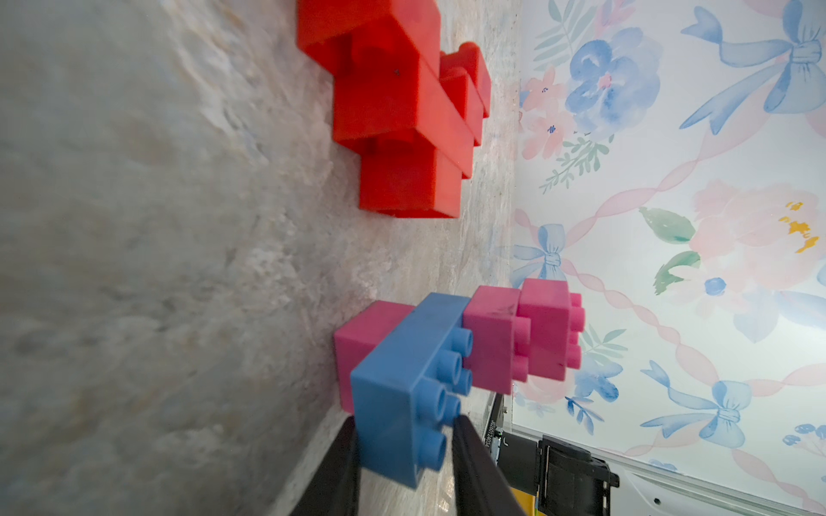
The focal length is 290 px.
Left/right direction to push the pink block at pixel (368, 328) to the pink lego brick at pixel (549, 305): right.
direction to move the blue brick at pixel (405, 377) to reach the pink lego brick at pixel (549, 305), left or right: right
Pushing the blue brick at pixel (405, 377) to the pink lego brick at pixel (549, 305) moves it, in depth from the camera, farther
